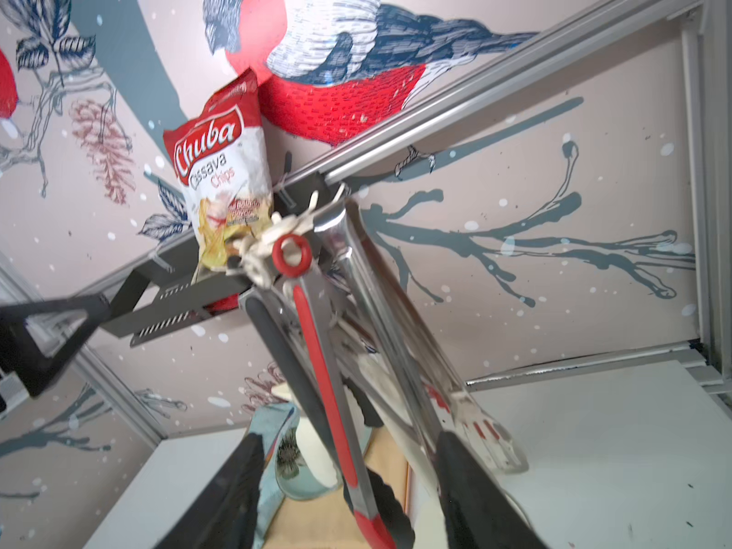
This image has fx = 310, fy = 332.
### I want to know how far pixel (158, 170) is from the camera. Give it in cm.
Around 51.5 cm

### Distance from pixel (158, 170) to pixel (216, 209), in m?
Around 0.221 m

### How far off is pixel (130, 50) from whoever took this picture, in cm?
Around 42.7 cm

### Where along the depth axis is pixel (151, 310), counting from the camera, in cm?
Around 40.6 cm

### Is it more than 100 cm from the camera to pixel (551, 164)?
Nope

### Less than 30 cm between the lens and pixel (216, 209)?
Nope

